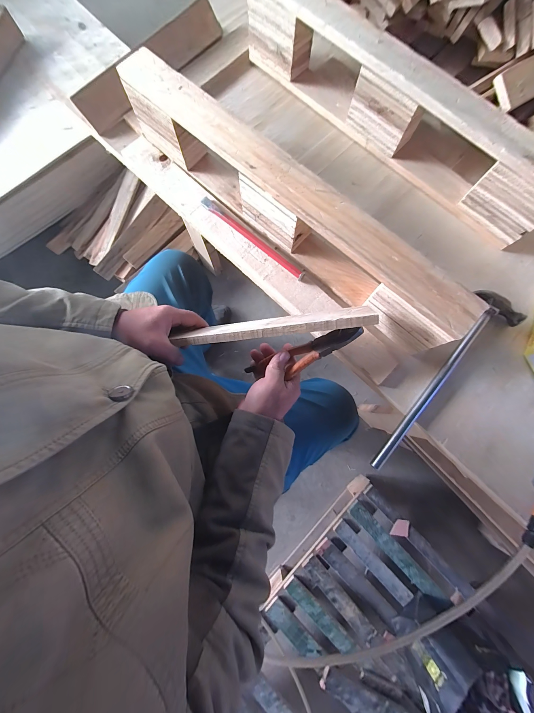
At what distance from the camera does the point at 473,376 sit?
1.411ft

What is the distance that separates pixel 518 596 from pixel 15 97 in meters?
2.736

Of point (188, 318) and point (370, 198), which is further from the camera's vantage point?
point (370, 198)

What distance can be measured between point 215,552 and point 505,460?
0.461 metres

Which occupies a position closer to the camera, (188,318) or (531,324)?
(188,318)

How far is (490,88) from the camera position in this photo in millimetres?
468

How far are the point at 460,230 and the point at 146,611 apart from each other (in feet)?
2.211

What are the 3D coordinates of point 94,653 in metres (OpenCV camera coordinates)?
(-0.091, 0.157, 0.132)

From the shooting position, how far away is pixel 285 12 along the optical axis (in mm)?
454

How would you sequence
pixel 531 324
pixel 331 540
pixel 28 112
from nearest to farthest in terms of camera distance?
pixel 531 324 < pixel 331 540 < pixel 28 112

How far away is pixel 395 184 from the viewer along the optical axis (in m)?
0.501

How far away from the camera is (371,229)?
345 millimetres

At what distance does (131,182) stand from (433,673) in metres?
1.764

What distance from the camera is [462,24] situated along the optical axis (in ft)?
1.597

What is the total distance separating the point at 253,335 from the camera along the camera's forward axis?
354 millimetres

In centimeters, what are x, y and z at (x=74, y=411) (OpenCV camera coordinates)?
(-15.0, 4.3, 19.5)

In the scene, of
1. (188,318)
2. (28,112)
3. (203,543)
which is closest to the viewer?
(203,543)

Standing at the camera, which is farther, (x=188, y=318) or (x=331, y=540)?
(x=331, y=540)

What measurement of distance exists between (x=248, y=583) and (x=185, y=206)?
58.1cm

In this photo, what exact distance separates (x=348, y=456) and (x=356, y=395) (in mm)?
249

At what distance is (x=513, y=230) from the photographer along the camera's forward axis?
0.439m

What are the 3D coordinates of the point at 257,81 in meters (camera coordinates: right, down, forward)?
(-0.022, -0.602, 0.549)

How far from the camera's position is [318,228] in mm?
351
